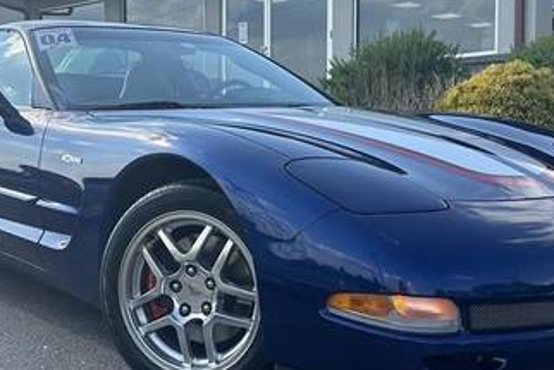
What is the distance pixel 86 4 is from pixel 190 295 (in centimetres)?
1396

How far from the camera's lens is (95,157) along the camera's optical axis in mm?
2932

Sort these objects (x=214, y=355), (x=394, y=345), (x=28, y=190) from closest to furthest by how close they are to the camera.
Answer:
(x=394, y=345)
(x=214, y=355)
(x=28, y=190)

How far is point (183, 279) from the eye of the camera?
8.69 feet

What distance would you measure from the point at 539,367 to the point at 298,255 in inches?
28.5

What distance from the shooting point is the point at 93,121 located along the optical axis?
10.2 ft

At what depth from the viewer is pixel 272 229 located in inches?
91.4

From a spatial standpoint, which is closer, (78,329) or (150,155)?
(150,155)

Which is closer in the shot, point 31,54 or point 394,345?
point 394,345

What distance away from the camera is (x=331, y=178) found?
2366 millimetres

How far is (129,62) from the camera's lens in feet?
12.1

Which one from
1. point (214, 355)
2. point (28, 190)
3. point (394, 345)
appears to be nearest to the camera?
point (394, 345)

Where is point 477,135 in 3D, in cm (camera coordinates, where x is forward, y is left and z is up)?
(321, -80, 20)

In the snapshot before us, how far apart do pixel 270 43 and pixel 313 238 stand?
1023cm

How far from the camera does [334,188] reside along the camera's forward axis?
2.32 m

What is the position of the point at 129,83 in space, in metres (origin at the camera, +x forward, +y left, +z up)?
(3.55, 0.65, 0.45)

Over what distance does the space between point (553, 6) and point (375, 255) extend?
28.5 feet

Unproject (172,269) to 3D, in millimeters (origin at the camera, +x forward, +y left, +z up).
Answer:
(2696, 348, -281)

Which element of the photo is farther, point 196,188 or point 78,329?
point 78,329

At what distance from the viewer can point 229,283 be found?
2540mm

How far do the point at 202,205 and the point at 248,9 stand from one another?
10.4 m

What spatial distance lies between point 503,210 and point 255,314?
2.59 feet

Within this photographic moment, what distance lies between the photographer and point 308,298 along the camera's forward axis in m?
2.24
